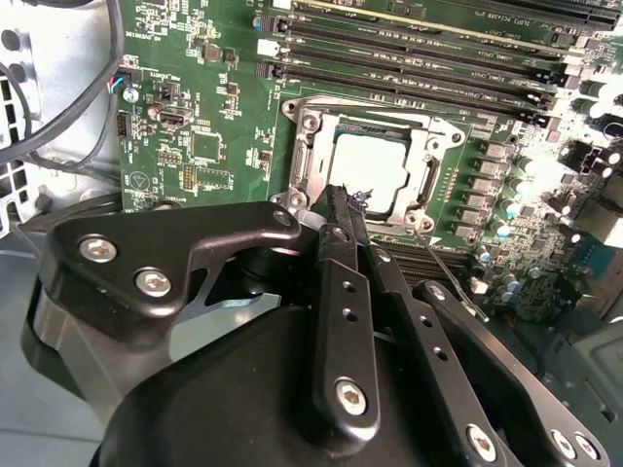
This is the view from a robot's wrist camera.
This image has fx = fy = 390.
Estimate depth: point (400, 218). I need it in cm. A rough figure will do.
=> 23 cm
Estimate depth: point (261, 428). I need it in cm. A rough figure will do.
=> 6 cm
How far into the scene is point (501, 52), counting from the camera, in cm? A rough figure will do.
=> 19 cm
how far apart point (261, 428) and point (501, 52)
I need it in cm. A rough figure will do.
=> 21 cm
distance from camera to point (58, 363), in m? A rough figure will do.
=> 0.08 m
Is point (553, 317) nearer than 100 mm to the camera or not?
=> No
